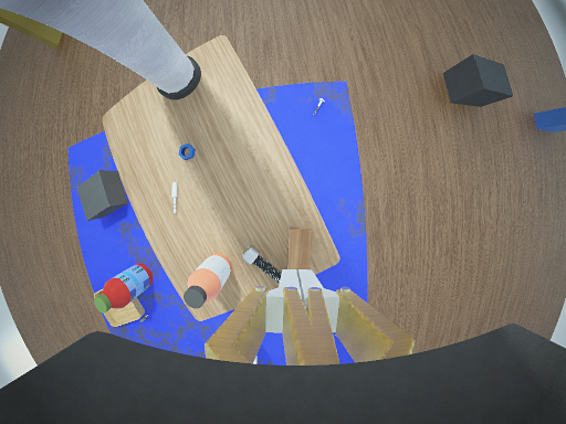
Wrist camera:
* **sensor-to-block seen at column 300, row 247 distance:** 37.3 centimeters
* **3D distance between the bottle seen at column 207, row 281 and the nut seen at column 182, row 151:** 22.7 centimeters
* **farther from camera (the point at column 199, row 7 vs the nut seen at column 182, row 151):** The point at column 199, row 7
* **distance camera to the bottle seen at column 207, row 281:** 30.8 centimeters
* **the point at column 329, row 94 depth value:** 37.0 centimeters
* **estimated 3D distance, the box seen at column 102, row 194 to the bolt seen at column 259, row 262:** 31.5 centimeters
